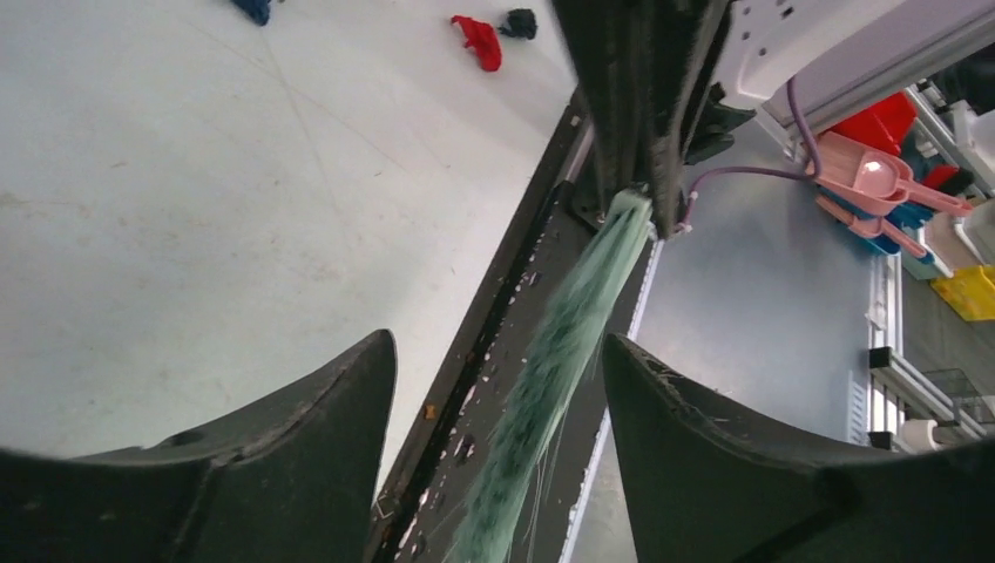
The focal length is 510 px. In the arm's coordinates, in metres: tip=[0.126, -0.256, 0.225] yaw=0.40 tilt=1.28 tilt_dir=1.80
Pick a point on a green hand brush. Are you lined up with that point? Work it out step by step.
Green hand brush: pixel (582, 302)
Going straight down, the gripper lands at: (337, 412)
Offset right in the picture ~ 0.016 m
Offset up in the picture ~ 0.010 m
Picture right, in the arm's axes = (cos(yaw), sin(yaw)) = (cos(0.40), sin(0.40)) = (0.921, 0.389)
Picture up, in the arm's axes = (-sin(yaw), cos(yaw)) = (-0.389, 0.921)
Move = offset right * picture right + offset up * picture up = 0.016 * (0.921, 0.389) + 0.010 * (-0.389, 0.921) = (0.011, 0.015) m
New position = tip + move = (0.126, -0.256) + (0.011, 0.015) = (0.137, -0.241) m
Distance to move = sqrt(0.011**2 + 0.015**2) = 0.019 m
Lined up (within 0.02 m)? 0.019 < 0.02, so yes
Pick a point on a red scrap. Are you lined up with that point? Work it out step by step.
Red scrap: pixel (478, 29)
Going straight down, the gripper lands at: (337, 412)
Offset right in the picture ~ 0.085 m
Offset up in the picture ~ 0.347 m
Picture right, in the arm's axes = (cos(yaw), sin(yaw)) = (cos(0.40), sin(0.40)) = (0.921, 0.389)
Picture up, in the arm's axes = (-sin(yaw), cos(yaw)) = (-0.389, 0.921)
Move = offset right * picture right + offset up * picture up = 0.085 * (0.921, 0.389) + 0.347 * (-0.389, 0.921) = (-0.057, 0.353) m
New position = tip + move = (0.126, -0.256) + (-0.057, 0.353) = (0.069, 0.097) m
Distance to move = sqrt((-0.057)**2 + 0.353**2) = 0.358 m
Lined up (within 0.02 m)? 0.358 >= 0.02, so no
